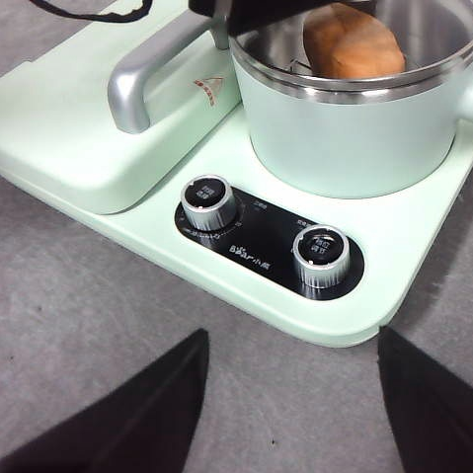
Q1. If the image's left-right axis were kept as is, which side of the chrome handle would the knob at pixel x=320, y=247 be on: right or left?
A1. right

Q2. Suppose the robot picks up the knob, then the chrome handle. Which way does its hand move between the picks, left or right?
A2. left

